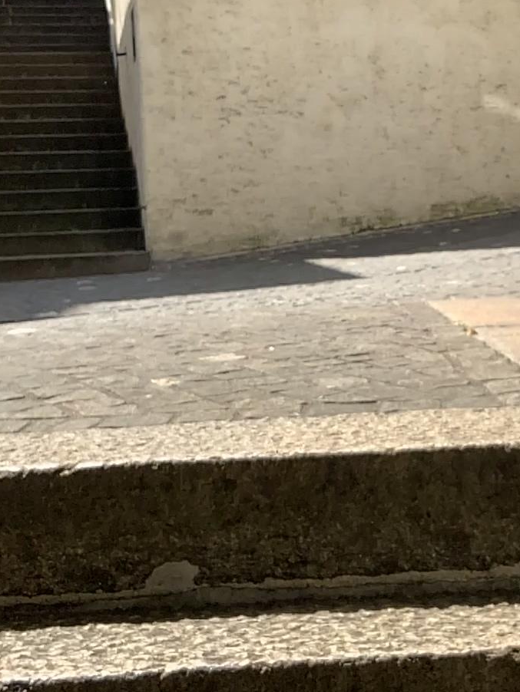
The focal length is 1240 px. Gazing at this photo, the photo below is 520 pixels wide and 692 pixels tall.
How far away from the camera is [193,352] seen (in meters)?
2.63

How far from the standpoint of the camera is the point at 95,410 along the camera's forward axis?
2064 millimetres

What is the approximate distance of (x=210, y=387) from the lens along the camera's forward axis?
2233mm

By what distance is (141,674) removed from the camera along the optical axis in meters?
1.41

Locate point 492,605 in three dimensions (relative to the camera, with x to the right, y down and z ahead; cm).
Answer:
(29, 32, 153)

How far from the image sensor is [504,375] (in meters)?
2.13

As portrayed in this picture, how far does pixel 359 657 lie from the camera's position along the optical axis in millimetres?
1393

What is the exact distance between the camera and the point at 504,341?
244 centimetres

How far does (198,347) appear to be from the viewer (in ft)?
8.85

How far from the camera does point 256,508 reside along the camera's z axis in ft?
5.35

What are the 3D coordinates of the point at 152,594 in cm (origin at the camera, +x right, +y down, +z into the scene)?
(-14, 33, 166)
